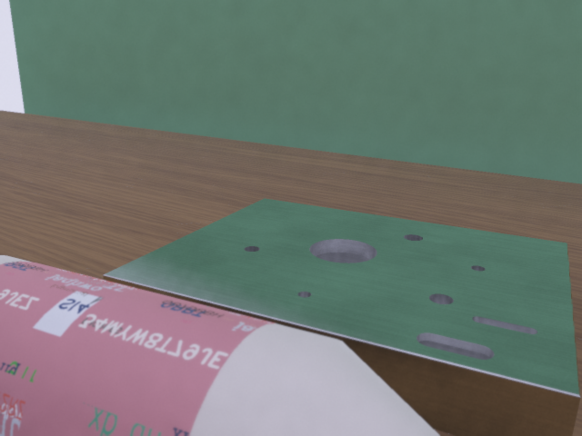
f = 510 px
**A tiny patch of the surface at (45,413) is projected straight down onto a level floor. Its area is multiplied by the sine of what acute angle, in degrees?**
~30 degrees.

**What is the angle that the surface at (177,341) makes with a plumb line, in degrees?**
~74 degrees.

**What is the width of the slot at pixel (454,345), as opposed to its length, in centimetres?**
~1 centimetre.

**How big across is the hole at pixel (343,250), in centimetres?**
~4 centimetres.

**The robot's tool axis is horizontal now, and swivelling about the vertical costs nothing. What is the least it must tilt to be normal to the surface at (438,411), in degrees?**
~0 degrees.

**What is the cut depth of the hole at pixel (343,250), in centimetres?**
~1 centimetre.

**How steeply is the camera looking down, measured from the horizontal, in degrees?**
~17 degrees.

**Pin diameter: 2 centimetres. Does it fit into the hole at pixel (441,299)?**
Nope.

